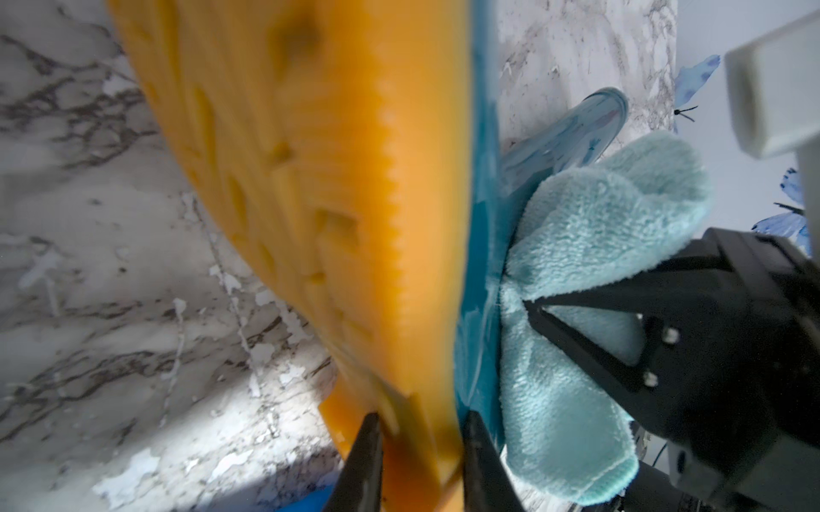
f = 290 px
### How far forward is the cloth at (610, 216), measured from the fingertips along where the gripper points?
1.6 inches more.

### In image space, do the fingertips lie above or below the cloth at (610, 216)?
The fingertips appear below the cloth at (610, 216) in the image.

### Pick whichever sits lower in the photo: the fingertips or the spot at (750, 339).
In the photo, the fingertips appear lower than the spot at (750, 339).

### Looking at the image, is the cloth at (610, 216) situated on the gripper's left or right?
I'd say right.

